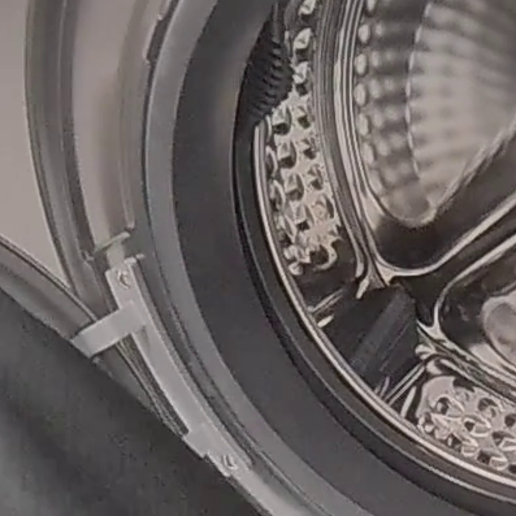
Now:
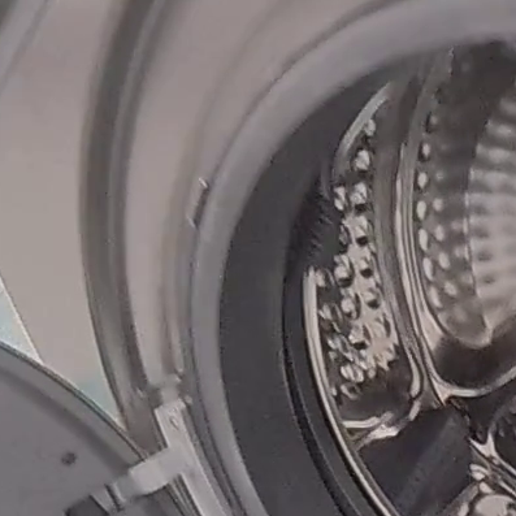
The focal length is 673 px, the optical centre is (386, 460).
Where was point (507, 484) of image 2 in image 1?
[454, 363]
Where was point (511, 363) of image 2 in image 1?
[454, 240]
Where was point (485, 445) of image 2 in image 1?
[430, 325]
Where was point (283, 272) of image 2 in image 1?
[235, 121]
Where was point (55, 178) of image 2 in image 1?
[0, 38]
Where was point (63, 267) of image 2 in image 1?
[7, 132]
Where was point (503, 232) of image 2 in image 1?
[445, 108]
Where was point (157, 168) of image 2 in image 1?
[110, 13]
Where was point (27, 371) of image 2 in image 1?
out of view
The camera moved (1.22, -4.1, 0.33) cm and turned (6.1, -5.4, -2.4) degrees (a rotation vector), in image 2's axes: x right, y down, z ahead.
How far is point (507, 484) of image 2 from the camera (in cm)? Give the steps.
In image 1: (454, 363)
Lens distortion: small
With the camera's turn undone = (454, 363) rotated by (-6.1, 5.4, 2.4) degrees = (521, 439)
Disparity in y = 439 - 484 = -45 px
Pixels from centre = 439 - 460 = -21 px
Depth = (focal length * move down - pixels from centre * move ahead) / disparity = (673 * (-4.1) - (-21) * 0.33) / (-45) = (-2759.3 - (-6.93)) / (-45) = -2752.37 / (-45) = 61.2 cm
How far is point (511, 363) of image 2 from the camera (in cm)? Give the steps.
In image 1: (454, 240)
Lens distortion: too large to triangulate
Depth ~ 55.9 cm
